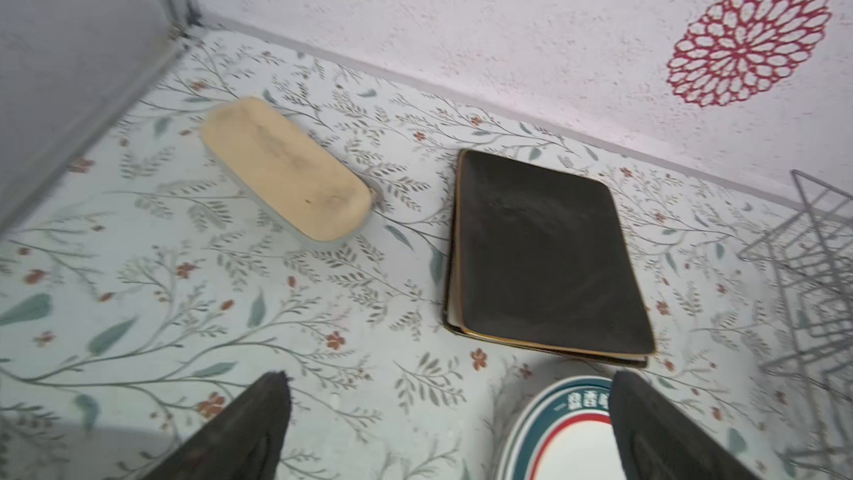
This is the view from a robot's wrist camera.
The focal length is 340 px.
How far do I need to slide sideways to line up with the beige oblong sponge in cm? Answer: 15.3 cm to the left.
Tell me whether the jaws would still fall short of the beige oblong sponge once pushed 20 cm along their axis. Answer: Yes.
